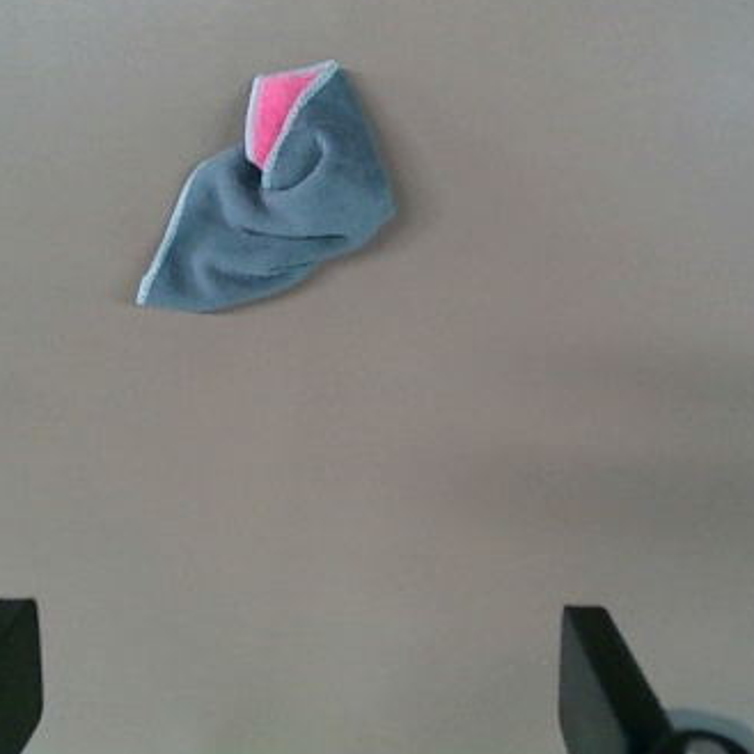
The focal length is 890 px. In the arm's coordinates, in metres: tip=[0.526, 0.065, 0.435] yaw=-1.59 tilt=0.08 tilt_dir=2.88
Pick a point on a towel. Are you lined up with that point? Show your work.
Towel: pixel (299, 195)
Spot straight below the gripper: (357, 266)
Gap right in the image ≈ -0.035 m
Gap up in the image ≈ 0.048 m
Image right, in the arm's axes = (cos(yaw), sin(yaw)) = (cos(-1.59), sin(-1.59)) = (-0.019, -1.000)
Image up, in the arm's axes = (-sin(yaw), cos(yaw)) = (1.000, -0.019)
Move = gap right × image right + gap up × image up = -0.035 × (-0.019, -1.000) + 0.048 × (1.000, -0.019) = (0.049, 0.034) m
Goal = tip + move = (0.526, 0.065) + (0.049, 0.034) = (0.575, 0.099) m
Length of the move = √(0.049² + 0.034²) = 0.060 m
Lined up (within 0.02 m)? 0.060 ≥ 0.02, so no
